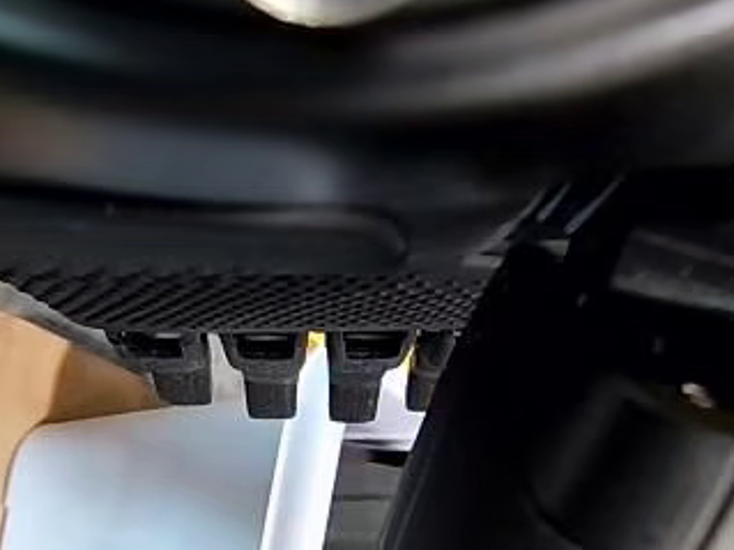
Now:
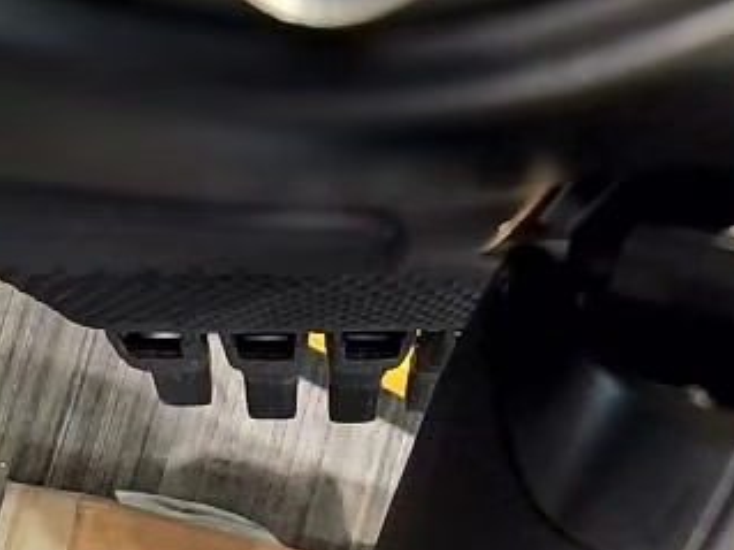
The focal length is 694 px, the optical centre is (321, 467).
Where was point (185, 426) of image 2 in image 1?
hidden
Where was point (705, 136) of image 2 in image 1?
on the gripper
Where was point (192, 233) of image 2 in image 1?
on the gripper
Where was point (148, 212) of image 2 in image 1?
on the gripper
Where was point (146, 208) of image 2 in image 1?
on the gripper
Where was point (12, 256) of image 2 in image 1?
on the gripper
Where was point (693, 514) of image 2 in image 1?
on the gripper
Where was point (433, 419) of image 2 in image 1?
on the gripper
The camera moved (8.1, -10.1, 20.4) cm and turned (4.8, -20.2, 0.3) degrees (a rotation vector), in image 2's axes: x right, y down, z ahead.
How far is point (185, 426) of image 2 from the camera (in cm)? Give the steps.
Same point in image 1: hidden, so can't triangulate
Depth by eye ≈ 61.7 cm
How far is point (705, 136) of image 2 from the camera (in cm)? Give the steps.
Same point in image 1: it moves with the camera, so can't triangulate
Depth by eye ≈ 5.1 cm
